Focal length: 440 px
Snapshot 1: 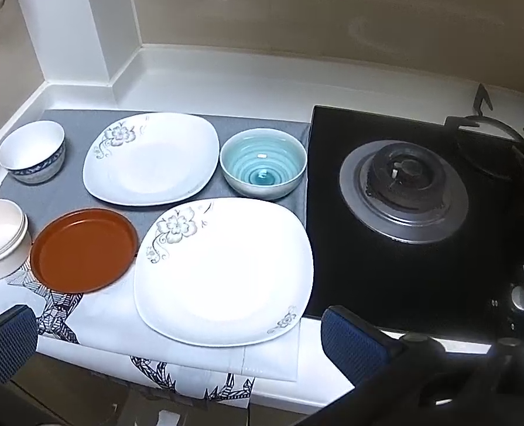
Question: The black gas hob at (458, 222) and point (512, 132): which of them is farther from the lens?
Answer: point (512, 132)

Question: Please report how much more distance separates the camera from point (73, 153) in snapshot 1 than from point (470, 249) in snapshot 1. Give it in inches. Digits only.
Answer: 4.8

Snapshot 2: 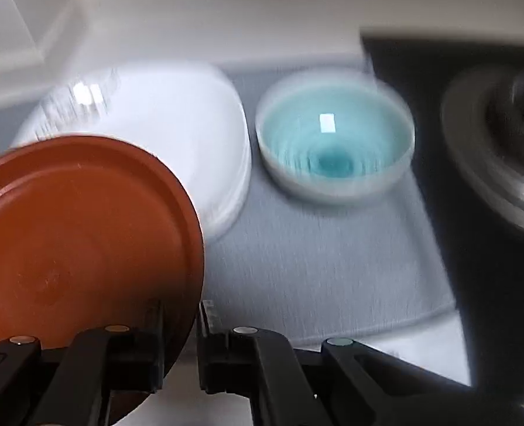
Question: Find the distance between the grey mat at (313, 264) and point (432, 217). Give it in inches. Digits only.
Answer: 4.1

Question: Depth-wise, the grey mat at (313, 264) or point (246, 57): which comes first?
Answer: grey mat at (313, 264)

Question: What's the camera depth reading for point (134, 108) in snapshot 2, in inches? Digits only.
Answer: 15.7

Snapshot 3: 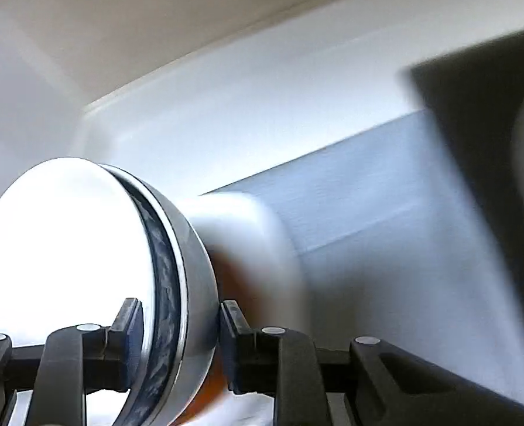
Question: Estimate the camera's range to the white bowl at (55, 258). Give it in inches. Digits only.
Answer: 6.8

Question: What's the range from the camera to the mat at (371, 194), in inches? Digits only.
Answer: 12.7

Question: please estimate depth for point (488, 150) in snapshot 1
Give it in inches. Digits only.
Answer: 27.4

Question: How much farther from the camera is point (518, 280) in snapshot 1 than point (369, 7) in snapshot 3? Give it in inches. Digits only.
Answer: 5.1

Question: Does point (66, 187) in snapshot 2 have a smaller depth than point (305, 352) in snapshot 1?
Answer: Yes.

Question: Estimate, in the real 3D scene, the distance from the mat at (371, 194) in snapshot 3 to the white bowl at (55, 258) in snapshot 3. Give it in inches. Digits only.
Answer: 9.1

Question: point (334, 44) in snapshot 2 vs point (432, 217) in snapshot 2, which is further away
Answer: point (334, 44) in snapshot 2

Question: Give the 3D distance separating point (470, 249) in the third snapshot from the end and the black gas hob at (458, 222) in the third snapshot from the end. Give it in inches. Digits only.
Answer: 1.8

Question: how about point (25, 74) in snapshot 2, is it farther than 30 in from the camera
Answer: No.

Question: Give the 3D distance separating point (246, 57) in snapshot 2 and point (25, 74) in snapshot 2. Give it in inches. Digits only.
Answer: 10.3

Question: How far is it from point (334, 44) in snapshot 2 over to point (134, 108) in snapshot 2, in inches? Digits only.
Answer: 9.2

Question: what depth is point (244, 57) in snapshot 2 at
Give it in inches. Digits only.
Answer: 18.2

